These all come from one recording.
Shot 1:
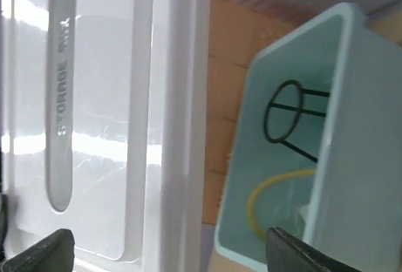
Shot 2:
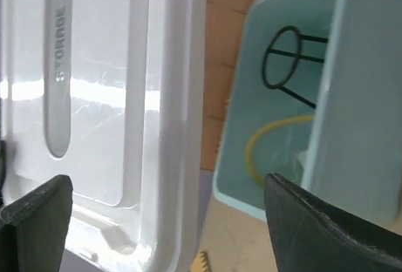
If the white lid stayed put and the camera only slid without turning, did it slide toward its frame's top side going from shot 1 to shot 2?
no

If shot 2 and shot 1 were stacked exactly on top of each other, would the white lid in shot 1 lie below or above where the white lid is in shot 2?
below

